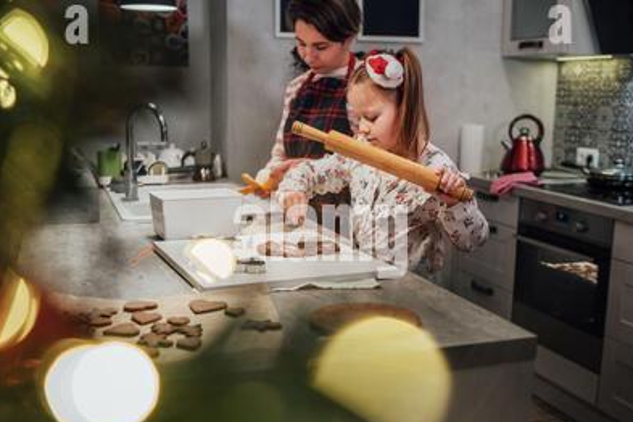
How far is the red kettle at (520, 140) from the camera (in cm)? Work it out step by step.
Endpoints: (522, 113), (522, 172)
True size ≈ 29.0 cm
Apparent size = 172 - 113 = 59 px
Focal length ≈ 740 px
Depth = focal length × true size / apparent size = 740 × 29.0 / 59 = 363.7 cm
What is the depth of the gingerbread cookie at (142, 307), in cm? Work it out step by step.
Endpoints: (123, 308), (157, 303)
True size ≈ 6.2 cm
Apparent size = √((157 - 123)² + (308 - 303)²) = 34 px
Depth = focal length × true size / apparent size = 740 × 6.2 / 34 = 134.9 cm
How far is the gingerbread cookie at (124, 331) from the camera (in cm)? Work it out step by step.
Endpoints: (103, 330), (140, 330)
True size ≈ 5.5 cm
Apparent size = 140 - 103 = 37 px
Depth = focal length × true size / apparent size = 740 × 5.5 / 37 = 110.0 cm
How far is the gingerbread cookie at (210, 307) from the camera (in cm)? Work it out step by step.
Endpoints: (189, 308), (226, 303)
True size ≈ 6.5 cm
Apparent size = √((226 - 189)² + (308 - 303)²) = 37 px
Depth = focal length × true size / apparent size = 740 × 6.5 / 37 = 130.0 cm
